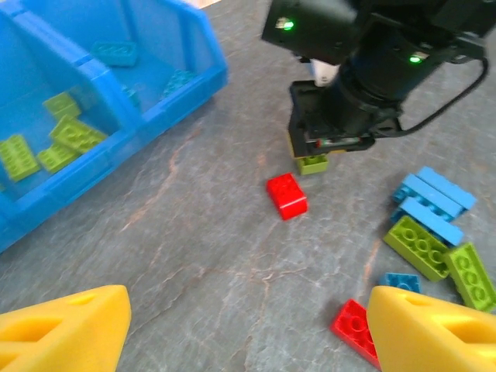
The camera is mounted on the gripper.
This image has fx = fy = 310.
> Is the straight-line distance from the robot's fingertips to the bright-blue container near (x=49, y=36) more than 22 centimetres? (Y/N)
Y
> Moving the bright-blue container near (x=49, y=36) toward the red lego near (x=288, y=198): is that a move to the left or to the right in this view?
Right
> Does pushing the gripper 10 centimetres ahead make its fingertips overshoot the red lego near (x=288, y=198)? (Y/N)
N
